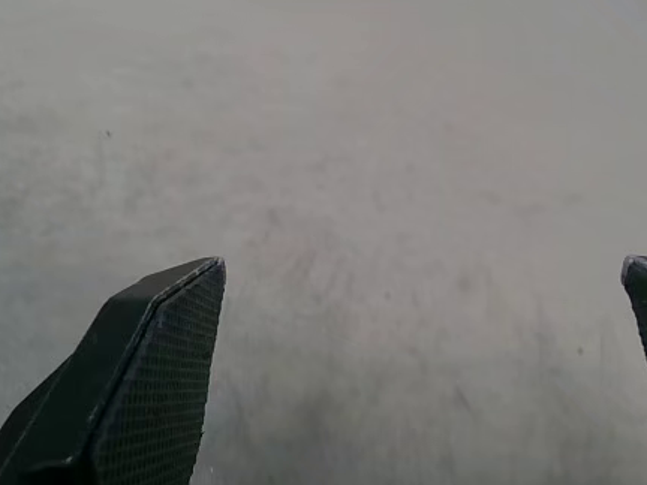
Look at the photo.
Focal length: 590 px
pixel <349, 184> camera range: 19 centimeters
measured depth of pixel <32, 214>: 17 centimeters
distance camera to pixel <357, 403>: 13 centimeters
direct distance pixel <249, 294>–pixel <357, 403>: 4 centimeters
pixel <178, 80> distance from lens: 22 centimeters
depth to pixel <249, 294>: 15 centimeters
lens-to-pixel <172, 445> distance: 8 centimeters
